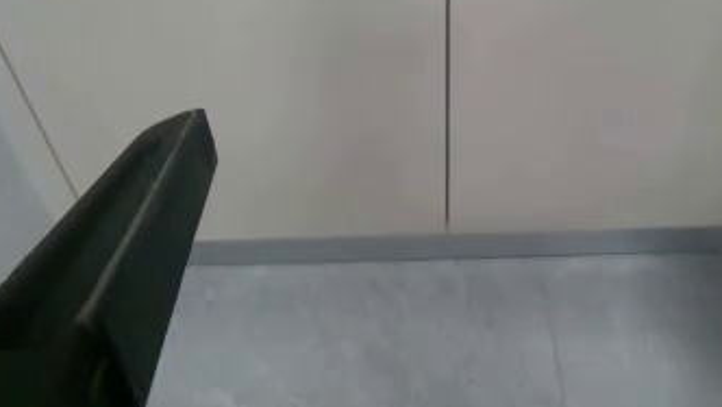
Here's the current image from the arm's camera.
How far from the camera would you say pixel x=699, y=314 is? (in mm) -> 874mm
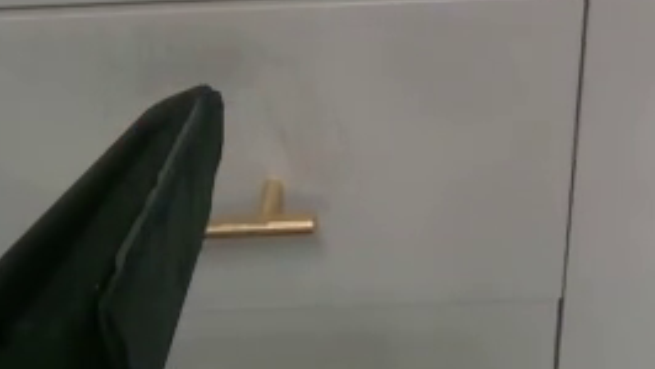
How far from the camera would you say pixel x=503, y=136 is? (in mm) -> 407mm
